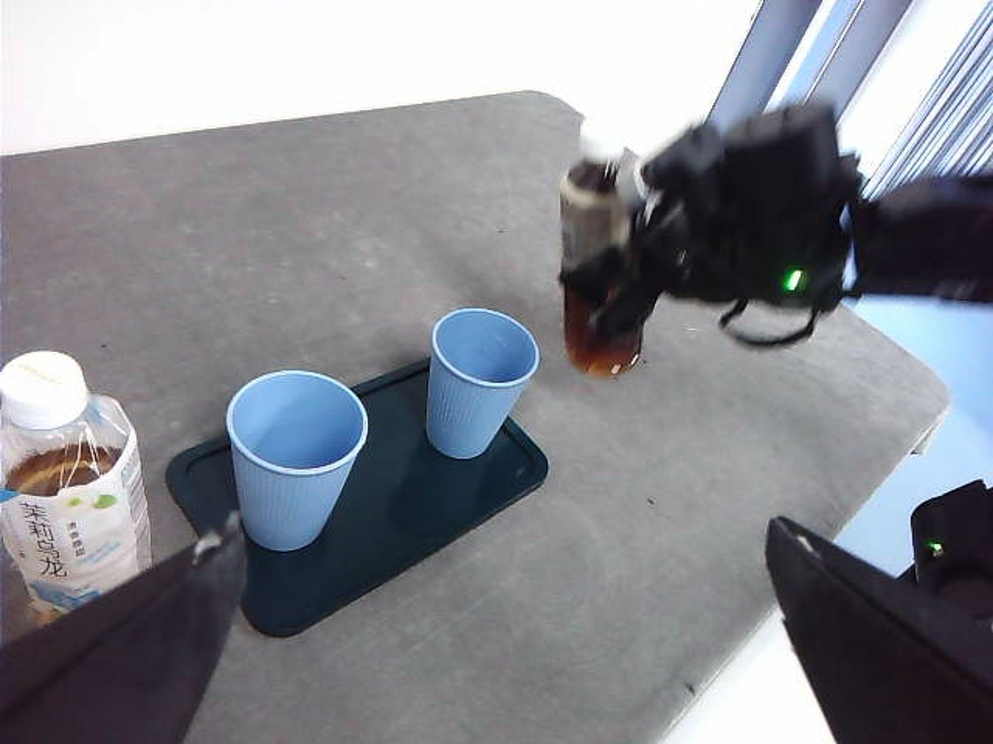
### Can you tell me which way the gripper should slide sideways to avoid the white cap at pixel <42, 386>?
Right

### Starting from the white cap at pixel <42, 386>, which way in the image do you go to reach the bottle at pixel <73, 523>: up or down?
Down

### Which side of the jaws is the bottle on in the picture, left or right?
Left

